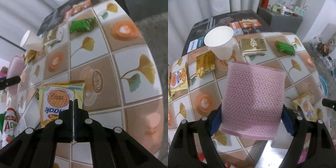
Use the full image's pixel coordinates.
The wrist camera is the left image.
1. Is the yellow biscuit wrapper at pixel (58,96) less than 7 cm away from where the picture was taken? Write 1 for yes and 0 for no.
0
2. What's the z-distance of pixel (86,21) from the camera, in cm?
It's about 20.7 cm away.
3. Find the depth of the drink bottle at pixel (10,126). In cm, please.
The depth is 22.5 cm.
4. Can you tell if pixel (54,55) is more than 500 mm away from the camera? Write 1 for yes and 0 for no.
0
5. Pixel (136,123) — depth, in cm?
It's roughly 11.2 cm from the lens.
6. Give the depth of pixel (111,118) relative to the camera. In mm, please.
Roughly 134 mm.
